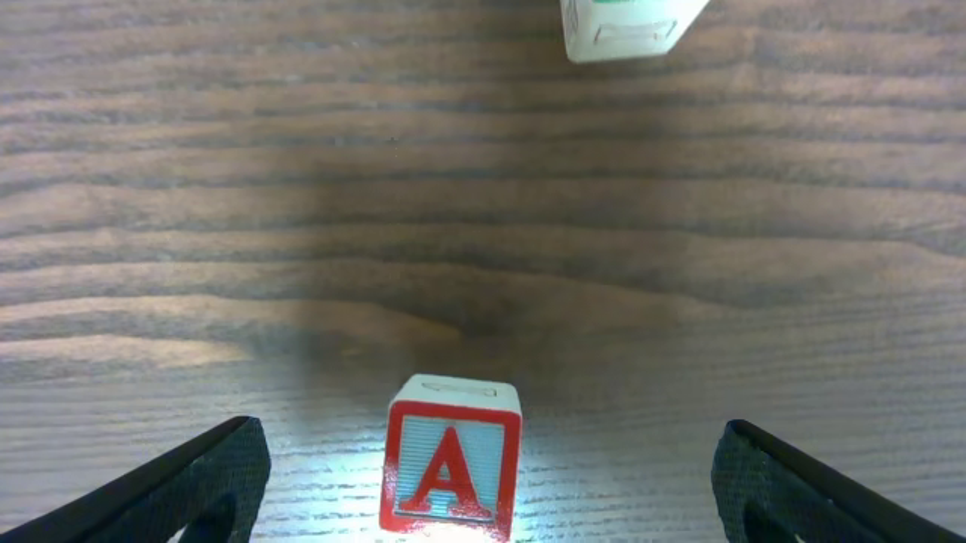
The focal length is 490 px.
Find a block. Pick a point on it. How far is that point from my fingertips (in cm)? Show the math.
Where the fingertips would meet: pixel (481, 445), depth ≈ 9.5 cm
Block: pixel (455, 415), depth ≈ 10.9 cm
Forward = object depth - fingertip depth = 10.9 - 9.5 = 1.4 cm
Right of the fingertips ≈ -0.6 cm
Down from the fingertips ≈ -0.2 cm
Straight-line distance = √(forward² + right² + down²) = √(1.4² + (-0.6)² + (-0.2)²) = 1.5 cm
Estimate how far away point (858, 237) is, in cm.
14.1
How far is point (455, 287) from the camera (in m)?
0.140
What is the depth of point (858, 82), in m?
0.142
